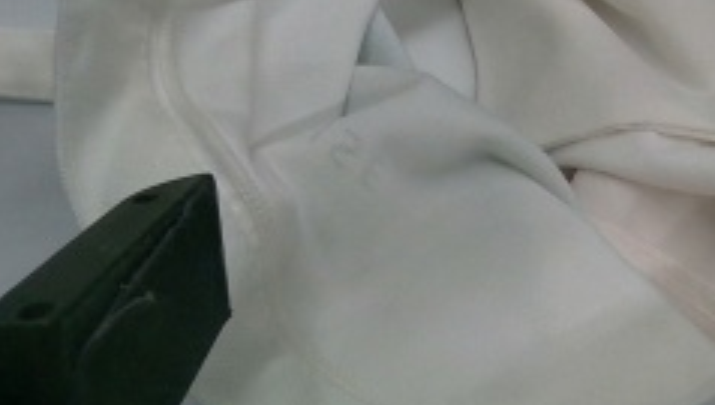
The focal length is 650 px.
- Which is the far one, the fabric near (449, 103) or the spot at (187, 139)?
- The fabric near (449, 103)
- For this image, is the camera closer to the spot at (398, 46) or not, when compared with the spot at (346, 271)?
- Nope
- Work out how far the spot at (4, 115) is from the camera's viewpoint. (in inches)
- 8.4 in
